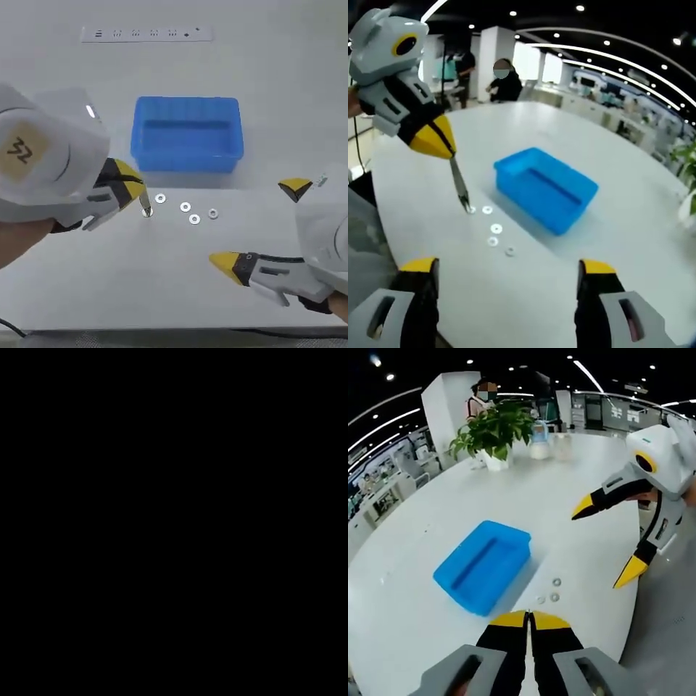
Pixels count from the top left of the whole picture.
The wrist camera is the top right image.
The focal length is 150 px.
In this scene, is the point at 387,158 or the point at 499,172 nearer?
the point at 499,172

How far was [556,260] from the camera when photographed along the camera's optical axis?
0.194 m

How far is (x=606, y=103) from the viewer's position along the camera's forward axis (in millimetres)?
4336

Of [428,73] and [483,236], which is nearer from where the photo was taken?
[483,236]

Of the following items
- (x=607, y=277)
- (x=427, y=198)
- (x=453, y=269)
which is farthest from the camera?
(x=427, y=198)

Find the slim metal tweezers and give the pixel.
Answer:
[460, 181]

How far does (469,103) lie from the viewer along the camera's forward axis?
3.727m

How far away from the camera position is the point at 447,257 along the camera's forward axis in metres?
0.169

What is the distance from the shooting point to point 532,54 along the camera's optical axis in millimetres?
4237

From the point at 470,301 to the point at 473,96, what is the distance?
15.672ft

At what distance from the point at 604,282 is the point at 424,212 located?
0.894 ft

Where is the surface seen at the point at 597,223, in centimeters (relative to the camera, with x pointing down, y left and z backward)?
(9.2, -15.0, -26.3)

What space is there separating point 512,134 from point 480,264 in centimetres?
43.8

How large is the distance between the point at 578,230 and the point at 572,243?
3.0 centimetres

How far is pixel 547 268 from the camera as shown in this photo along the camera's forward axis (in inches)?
7.20

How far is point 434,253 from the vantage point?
0.169 metres

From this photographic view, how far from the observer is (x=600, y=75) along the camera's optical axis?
4058mm

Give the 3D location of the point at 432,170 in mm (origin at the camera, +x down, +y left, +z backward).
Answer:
(-11, 206, -313)
